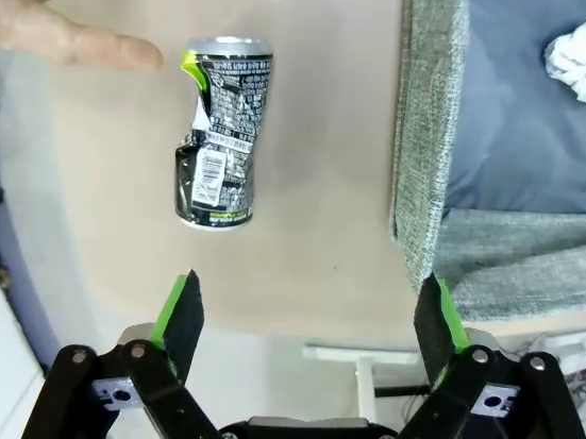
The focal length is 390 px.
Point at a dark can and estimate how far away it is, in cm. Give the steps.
Position in the image: (220, 130)
Opposite edges: (212, 229), (229, 36)
Apparent size = sqrt((229 - 212)^2 + (229 - 36)^2) = 194 px
Physical size: about 11.2 cm
Distance from the camera = focal length * physical size / apparent size = 390 * 11.2 / 194 = 22.5 cm
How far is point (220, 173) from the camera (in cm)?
21.9
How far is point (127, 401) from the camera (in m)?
0.089
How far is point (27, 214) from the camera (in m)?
1.371
